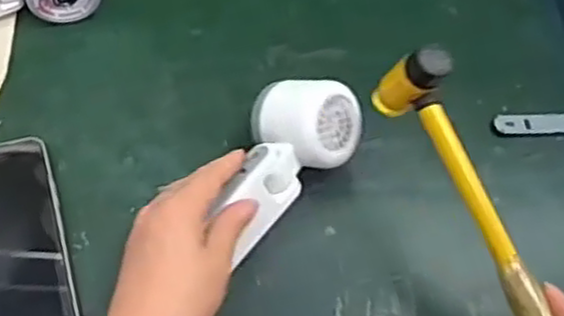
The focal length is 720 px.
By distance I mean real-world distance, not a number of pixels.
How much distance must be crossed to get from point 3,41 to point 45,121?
0.085 m

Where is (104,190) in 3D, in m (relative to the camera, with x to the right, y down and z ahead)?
(-0.128, 0.024, 0.507)

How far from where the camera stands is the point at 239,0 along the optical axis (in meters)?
0.580

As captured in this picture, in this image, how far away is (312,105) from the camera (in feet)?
1.532

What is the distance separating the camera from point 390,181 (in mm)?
531

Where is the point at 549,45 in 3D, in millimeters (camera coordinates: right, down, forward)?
(208, -89, 583)

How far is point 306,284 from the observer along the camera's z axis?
0.480 metres

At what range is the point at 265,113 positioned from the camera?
19.03 inches

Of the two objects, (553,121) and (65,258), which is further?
(553,121)

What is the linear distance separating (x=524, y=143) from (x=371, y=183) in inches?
4.47

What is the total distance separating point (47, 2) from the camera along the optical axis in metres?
0.556

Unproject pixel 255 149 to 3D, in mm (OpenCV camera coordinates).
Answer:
(-17, -6, 460)

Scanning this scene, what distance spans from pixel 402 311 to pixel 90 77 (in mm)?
286

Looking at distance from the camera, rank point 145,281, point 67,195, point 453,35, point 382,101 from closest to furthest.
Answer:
point 145,281, point 382,101, point 67,195, point 453,35

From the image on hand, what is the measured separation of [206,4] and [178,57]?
5.5cm

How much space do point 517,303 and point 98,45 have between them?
0.354m

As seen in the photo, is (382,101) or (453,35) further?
(453,35)

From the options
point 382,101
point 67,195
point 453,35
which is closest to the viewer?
point 382,101

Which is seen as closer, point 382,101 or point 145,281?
point 145,281

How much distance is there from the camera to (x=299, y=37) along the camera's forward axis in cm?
57.3

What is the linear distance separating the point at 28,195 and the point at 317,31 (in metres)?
0.258

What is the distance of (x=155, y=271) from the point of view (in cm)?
38.2

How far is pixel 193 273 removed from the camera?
39.0 centimetres
